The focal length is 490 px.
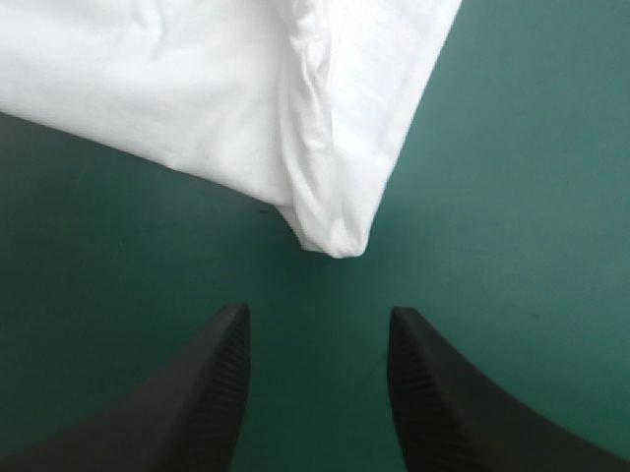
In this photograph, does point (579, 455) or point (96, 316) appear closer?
point (579, 455)

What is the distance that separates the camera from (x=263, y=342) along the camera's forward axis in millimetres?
205

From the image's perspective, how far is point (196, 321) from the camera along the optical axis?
0.204m

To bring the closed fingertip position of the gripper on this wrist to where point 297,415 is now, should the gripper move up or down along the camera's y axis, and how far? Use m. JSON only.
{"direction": "down", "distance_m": 0.054}

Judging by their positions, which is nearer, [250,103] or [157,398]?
[157,398]

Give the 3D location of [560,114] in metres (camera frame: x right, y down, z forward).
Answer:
(0.097, -0.039, 0.192)

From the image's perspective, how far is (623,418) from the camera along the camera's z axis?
0.205 m

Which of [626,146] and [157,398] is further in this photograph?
[626,146]

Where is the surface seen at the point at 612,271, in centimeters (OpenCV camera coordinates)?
(12.1, 2.4, 19.9)

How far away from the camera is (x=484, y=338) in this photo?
7.96 inches

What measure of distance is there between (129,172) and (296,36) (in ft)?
0.278

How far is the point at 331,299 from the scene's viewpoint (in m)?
0.202

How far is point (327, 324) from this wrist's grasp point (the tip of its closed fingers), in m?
0.082

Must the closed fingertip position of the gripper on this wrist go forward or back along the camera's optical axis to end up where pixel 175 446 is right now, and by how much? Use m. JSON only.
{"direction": "back", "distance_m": 0.058}

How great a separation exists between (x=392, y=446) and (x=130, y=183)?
0.155 metres

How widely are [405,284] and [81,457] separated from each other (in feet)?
0.508

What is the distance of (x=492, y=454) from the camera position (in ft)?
0.207

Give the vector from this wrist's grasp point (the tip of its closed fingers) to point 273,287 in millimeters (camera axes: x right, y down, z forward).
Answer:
(-18, -1, 79)

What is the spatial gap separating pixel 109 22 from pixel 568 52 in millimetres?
174

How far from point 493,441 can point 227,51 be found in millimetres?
158

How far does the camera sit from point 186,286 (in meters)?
0.202

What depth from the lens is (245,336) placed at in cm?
11.3

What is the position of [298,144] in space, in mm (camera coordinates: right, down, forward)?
(-6, -26, 184)

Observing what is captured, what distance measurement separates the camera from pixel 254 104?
18.6 cm

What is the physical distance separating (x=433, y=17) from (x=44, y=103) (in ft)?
0.485
